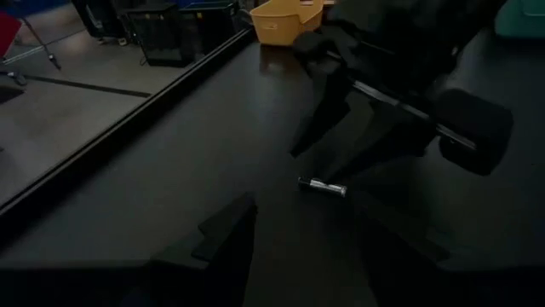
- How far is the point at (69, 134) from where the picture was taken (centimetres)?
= 204.6
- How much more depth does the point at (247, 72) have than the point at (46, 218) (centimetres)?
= 18.8
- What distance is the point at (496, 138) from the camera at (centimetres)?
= 15.3
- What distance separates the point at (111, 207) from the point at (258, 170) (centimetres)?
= 15.1
